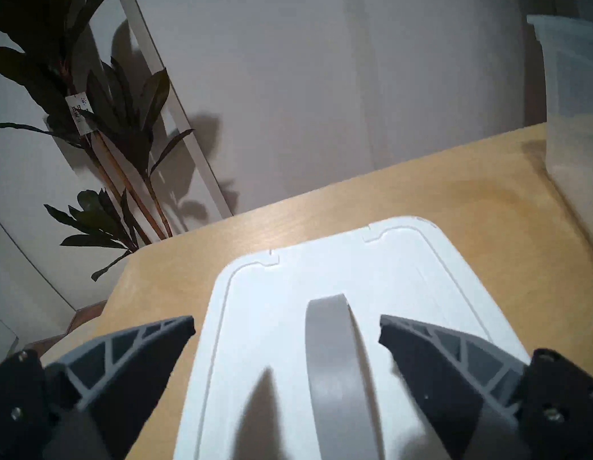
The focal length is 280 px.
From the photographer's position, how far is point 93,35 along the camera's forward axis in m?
0.81

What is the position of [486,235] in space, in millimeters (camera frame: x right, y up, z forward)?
(158, -4, 217)

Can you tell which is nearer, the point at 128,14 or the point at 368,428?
the point at 368,428

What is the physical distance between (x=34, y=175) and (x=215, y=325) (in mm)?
1609

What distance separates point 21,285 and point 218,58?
5.649 ft

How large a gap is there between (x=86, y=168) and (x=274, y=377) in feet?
4.39

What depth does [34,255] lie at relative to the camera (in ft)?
4.55

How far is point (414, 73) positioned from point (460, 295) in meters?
1.24

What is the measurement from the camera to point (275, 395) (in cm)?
16.0

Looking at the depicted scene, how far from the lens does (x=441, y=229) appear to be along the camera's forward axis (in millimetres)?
238

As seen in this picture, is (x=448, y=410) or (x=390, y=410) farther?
(x=390, y=410)

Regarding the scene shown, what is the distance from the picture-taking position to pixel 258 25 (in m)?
1.06

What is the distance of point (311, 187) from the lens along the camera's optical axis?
4.810 feet

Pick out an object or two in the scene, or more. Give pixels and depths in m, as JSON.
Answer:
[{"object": "grey arched handle", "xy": [341, 376], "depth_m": 0.117}]

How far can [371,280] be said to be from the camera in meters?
0.21

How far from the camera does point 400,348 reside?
0.312 feet

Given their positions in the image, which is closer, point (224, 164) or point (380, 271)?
point (380, 271)

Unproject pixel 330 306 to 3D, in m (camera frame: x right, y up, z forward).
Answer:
(0.020, -0.044, 0.157)
